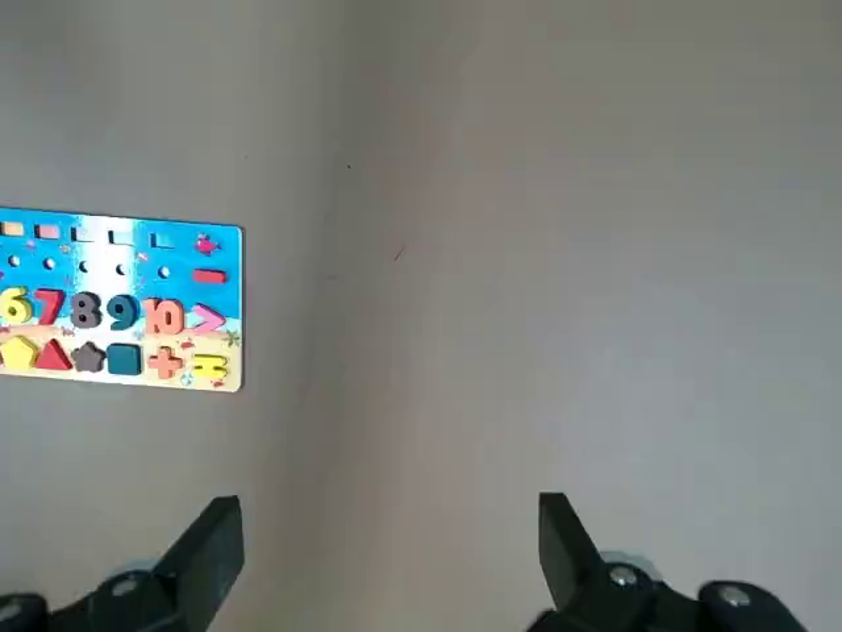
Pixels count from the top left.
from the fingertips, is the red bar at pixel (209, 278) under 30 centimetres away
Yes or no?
No
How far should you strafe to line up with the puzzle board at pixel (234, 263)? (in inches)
Left: 7.4 inches
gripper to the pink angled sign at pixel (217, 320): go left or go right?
Left
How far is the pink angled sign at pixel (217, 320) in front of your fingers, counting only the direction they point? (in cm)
38.7 centimetres
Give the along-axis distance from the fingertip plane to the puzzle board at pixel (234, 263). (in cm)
38.2 centimetres
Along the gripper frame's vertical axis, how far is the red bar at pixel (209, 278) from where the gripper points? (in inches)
Up: 2.1 inches
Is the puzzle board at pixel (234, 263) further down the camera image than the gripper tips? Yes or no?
No
